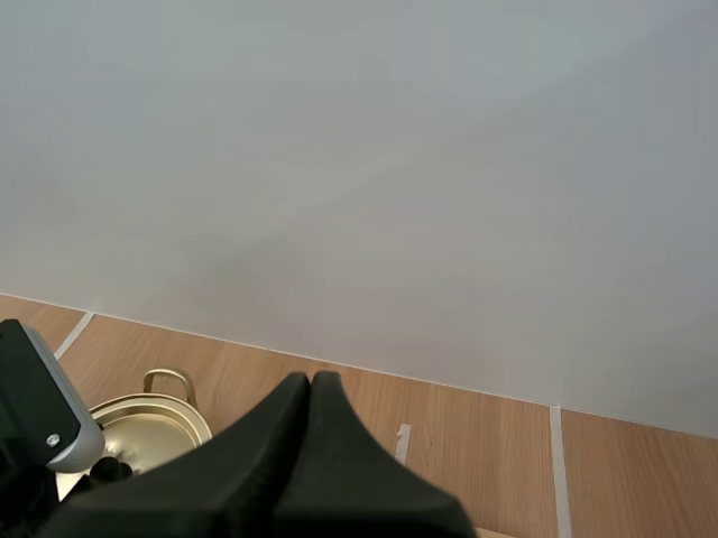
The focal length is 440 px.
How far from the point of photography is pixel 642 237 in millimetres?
311

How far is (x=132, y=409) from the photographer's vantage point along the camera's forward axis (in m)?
0.426

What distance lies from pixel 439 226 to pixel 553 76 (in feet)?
0.442

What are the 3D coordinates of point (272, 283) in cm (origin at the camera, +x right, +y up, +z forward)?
(-9.4, -1.0, 45.5)

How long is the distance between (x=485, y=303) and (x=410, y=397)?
0.171m

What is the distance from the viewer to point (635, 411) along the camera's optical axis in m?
0.470

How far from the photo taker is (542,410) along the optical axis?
1.625ft

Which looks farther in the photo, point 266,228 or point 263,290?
point 263,290

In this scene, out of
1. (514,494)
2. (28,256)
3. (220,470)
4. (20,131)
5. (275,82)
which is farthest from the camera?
(28,256)

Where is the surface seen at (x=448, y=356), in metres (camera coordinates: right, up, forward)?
(0.095, -0.092, 0.478)

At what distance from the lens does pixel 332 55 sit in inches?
10.59

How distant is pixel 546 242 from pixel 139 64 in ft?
1.070

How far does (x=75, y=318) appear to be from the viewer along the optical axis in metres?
0.593

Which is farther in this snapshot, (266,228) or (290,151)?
(266,228)

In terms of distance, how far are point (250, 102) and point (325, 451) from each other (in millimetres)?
288

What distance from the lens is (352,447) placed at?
0.074 metres

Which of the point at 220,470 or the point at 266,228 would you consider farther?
the point at 266,228

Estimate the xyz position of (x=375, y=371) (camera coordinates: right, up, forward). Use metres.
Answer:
(0.016, -0.121, 0.534)

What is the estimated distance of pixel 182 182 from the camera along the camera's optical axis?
37.8cm

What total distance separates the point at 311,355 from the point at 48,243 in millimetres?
333

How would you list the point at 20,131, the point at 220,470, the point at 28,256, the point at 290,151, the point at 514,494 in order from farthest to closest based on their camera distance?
1. the point at 28,256
2. the point at 514,494
3. the point at 20,131
4. the point at 290,151
5. the point at 220,470

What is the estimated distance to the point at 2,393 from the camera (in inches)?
9.83

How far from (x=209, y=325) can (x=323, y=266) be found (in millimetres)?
221
